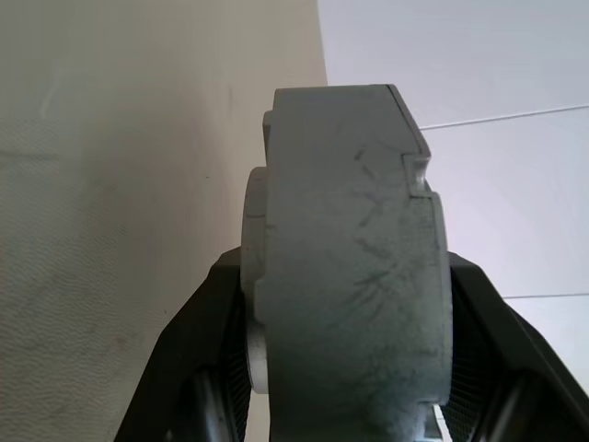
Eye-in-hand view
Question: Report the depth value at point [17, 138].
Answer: 9.0cm

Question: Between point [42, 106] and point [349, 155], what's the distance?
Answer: 8.8cm

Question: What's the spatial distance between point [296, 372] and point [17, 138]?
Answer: 9.1cm

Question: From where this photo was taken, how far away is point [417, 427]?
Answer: 6.1cm

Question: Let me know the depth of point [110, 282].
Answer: 10.8cm

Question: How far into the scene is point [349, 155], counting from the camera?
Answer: 7.2cm

